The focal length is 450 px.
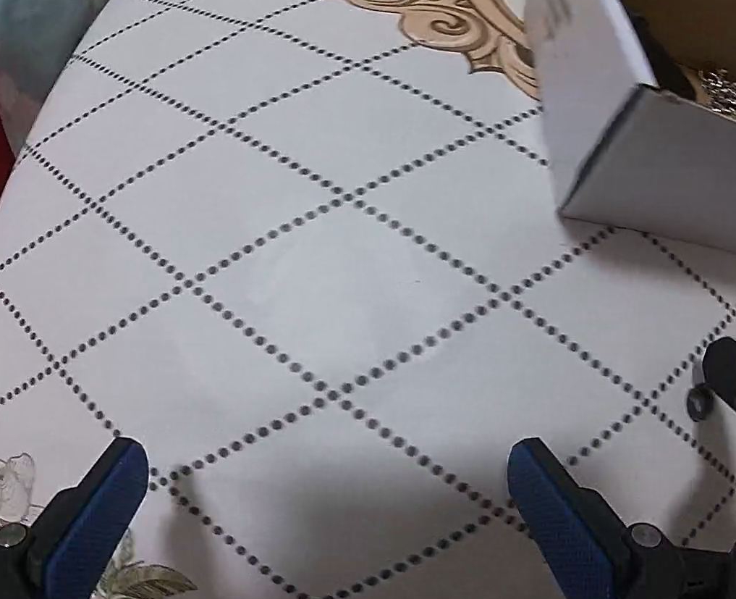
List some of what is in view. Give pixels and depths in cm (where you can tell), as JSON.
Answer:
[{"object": "gold ornament", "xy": [452, 1], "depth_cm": 18.7}, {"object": "table", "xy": [293, 226], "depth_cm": 14.9}, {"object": "box", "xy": [705, 182]}]

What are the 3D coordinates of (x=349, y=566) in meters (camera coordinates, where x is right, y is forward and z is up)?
(-0.004, 0.117, -0.080)

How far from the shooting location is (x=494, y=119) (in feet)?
0.533

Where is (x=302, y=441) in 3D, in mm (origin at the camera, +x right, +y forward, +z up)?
(-19, 128, -43)

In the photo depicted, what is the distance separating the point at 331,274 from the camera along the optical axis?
0.144m

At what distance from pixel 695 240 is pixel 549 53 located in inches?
3.69

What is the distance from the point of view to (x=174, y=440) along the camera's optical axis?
12.8 centimetres

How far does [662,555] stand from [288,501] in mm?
103

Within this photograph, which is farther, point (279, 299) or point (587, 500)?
point (279, 299)

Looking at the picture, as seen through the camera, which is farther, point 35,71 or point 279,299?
point 35,71

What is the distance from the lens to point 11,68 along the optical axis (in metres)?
0.181

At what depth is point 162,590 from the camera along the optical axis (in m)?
0.112

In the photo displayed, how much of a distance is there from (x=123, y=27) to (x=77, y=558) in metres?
0.261

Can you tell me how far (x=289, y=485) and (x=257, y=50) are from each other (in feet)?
0.597

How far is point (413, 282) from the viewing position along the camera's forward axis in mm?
143

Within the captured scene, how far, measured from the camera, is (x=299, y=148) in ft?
0.522

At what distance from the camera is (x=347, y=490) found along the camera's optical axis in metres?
0.124

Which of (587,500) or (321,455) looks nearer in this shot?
(587,500)
